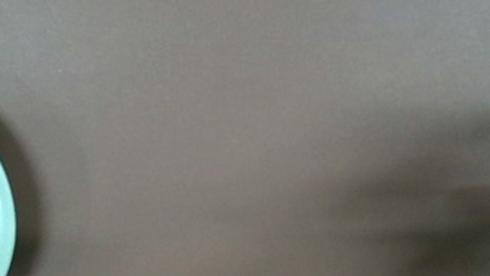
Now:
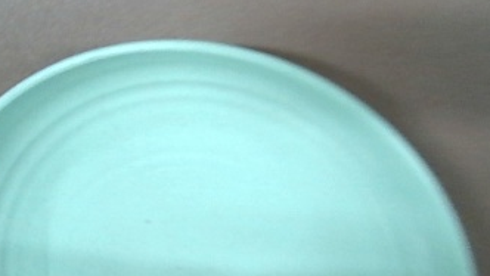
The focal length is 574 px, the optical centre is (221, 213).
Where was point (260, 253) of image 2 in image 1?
out of view
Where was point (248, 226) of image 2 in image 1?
out of view
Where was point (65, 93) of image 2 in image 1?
out of view
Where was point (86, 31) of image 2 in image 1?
out of view
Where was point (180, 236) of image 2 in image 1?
out of view
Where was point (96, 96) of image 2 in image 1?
out of view
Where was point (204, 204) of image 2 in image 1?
out of view
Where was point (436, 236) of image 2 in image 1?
out of view
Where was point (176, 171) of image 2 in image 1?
out of view
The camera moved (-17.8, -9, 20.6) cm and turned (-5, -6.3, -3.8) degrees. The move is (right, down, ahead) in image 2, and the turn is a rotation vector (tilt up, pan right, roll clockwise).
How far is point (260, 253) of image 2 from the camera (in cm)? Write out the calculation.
In image 1: out of view, so can't triangulate
Estimated depth ≈ 21.0 cm
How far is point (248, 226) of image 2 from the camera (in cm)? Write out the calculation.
In image 1: out of view, so can't triangulate
Estimated depth ≈ 20.7 cm
